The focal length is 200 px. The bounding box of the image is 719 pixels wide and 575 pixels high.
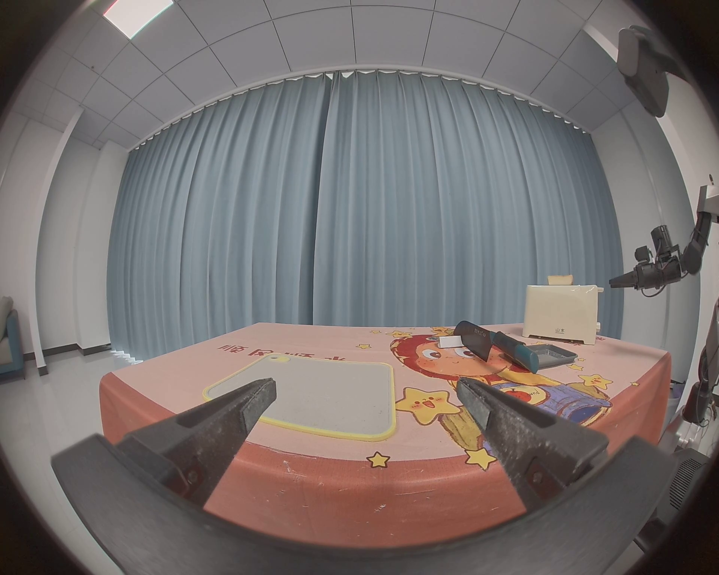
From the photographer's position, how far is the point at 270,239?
1.220 m

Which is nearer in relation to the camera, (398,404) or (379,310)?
(398,404)

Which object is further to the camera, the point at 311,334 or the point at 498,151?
the point at 498,151

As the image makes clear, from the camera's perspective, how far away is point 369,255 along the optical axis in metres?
1.204

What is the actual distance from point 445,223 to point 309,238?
0.877 meters

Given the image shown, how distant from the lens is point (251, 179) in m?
1.241

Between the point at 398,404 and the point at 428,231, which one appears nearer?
the point at 398,404

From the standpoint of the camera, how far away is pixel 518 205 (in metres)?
1.133

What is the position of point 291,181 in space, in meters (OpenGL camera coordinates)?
(-0.465, 0.725, -1.216)

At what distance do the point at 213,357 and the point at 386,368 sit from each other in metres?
0.346

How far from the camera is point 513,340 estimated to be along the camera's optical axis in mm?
266

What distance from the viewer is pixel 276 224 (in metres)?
1.203

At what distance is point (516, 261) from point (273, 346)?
5.020 ft

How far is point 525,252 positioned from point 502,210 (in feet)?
1.118

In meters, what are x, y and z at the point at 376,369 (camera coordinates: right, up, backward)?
(0.032, -0.148, -0.333)

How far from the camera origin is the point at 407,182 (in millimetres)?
1177

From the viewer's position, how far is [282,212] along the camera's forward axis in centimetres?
121.2
